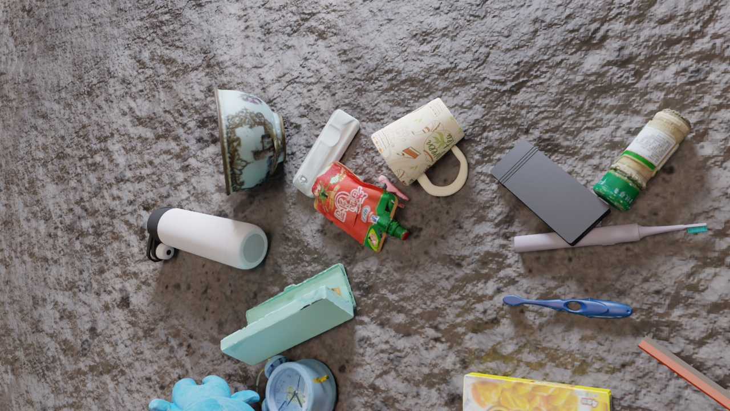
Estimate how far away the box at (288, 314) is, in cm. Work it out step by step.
Edges: (220, 350), (350, 288)
Physical size parallel to the image plane ≈ 20.1 cm
Size in pixels = sqrt((350 - 220)^2 + (350 - 288)^2) = 144 px
Focal length ≈ 520 px
Distance = focal length * physical size / size in pixels = 520 * 20.1 / 144 = 72.6 cm
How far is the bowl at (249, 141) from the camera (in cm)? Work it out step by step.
Edges: (237, 90), (249, 188)
Physical size parallel to the image plane ≈ 14.8 cm
Size in pixels = sqrt((249 - 237)^2 + (188 - 90)^2) = 99 px
Distance = focal length * physical size / size in pixels = 520 * 14.8 / 99 = 77.7 cm
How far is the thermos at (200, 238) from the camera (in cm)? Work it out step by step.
Edges: (149, 216), (266, 253)
Physical size parallel to the image plane ≈ 19.6 cm
Size in pixels = sqrt((266 - 149)^2 + (253 - 216)^2) = 123 px
Distance = focal length * physical size / size in pixels = 520 * 19.6 / 123 = 82.9 cm
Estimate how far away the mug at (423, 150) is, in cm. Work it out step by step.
Edges: (405, 115), (452, 194)
Physical size parallel to the image plane ≈ 11.7 cm
Size in pixels = sqrt((452 - 405)^2 + (194 - 115)^2) = 92 px
Distance = focal length * physical size / size in pixels = 520 * 11.7 / 92 = 66.1 cm
